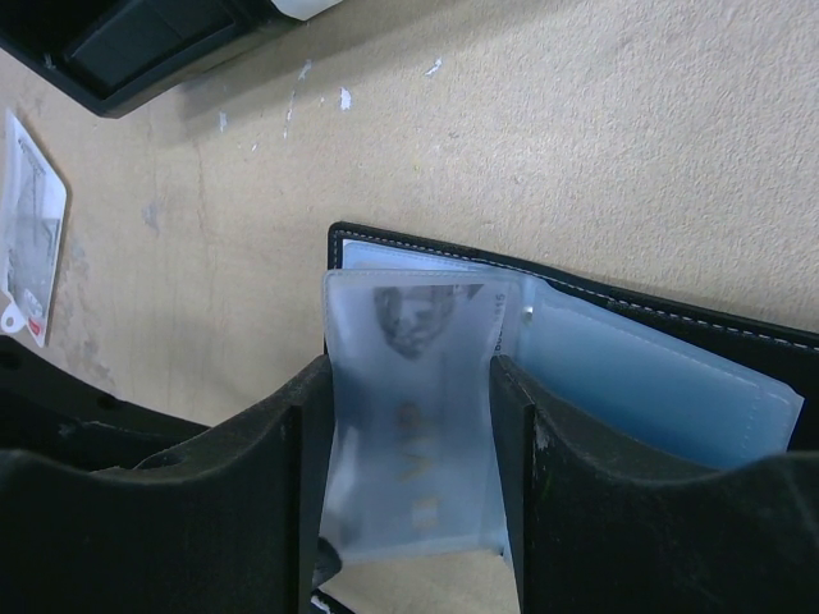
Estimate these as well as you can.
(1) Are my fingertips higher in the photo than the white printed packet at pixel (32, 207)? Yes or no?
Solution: no
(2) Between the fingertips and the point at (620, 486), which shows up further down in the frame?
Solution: the point at (620, 486)
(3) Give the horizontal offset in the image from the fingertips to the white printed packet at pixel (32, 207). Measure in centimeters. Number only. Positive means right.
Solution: -26.4
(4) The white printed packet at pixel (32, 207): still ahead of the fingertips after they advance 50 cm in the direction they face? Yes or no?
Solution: no
